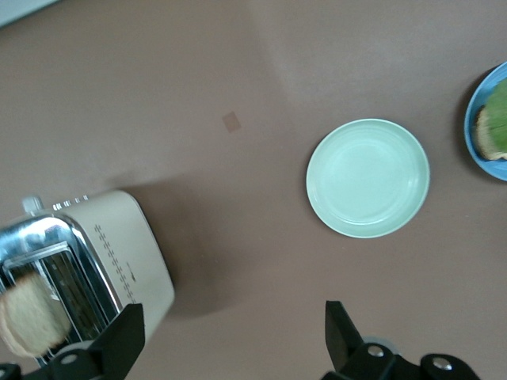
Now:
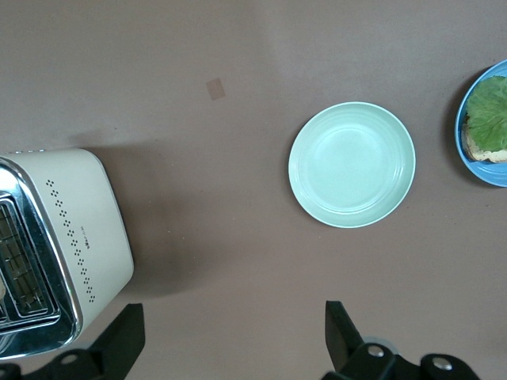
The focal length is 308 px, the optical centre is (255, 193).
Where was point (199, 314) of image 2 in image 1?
[238, 330]
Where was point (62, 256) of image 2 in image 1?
[114, 292]
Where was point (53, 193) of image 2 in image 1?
[101, 236]
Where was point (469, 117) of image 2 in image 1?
[478, 119]
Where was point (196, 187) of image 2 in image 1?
[223, 213]
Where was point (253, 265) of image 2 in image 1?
[283, 280]
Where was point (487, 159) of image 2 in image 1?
[501, 157]
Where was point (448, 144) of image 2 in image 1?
[460, 147]
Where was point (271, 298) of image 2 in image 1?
[304, 309]
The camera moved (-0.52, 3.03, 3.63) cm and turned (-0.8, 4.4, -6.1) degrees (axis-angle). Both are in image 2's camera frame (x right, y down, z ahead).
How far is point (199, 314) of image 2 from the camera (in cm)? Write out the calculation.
Match in image 1: (238, 330)
Lens distortion: small
Corrected for the turn = (238, 330) rotated by (0.8, -4.4, 6.1) degrees = (200, 322)
Disparity in y = 322 − 314 = 8 px, too small to triangulate
Estimated depth ≈ 56.8 cm
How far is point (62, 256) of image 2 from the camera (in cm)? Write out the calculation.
Match in image 1: (114, 292)
Lens distortion: small
Corrected for the turn = (114, 292) rotated by (0.8, -4.4, 6.1) degrees = (75, 274)
Disparity in y = 274 − 256 = 18 px
Pixels from centre = 274 − 193 = 81 px
Depth = (focal length × move down − pixels from centre × move ahead) ÷ disparity = (308 × 3.03 − 81 × 3.63) ÷ 18 = (933.24 − 294.03) ÷ 18 = 639.21 ÷ 18 = 35.5 cm
